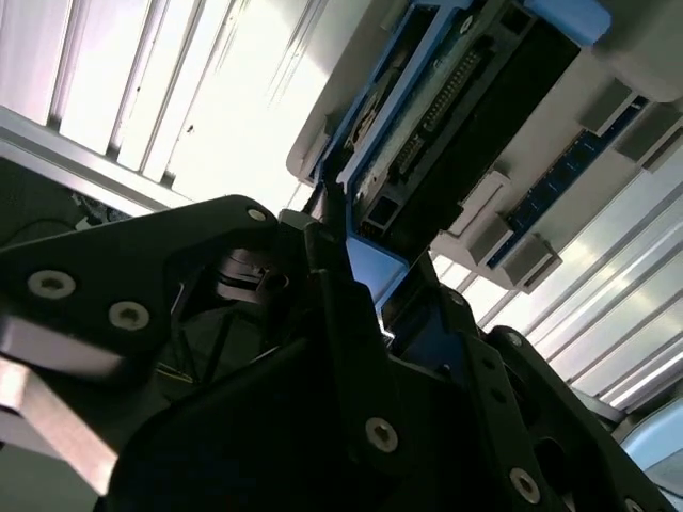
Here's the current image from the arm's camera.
<question>Tell me the distance from the camera to pixel x=637, y=284.</question>
<answer>34.3 centimetres</answer>
<question>Tell me the distance from the camera to pixel x=391, y=140.</question>
<answer>12.9 centimetres</answer>
<question>Tell me the distance from the camera to pixel x=274, y=172.</question>
<answer>29.9 centimetres</answer>
<question>Tell me the distance from the camera to pixel x=344, y=107.</question>
<answer>27.0 centimetres</answer>
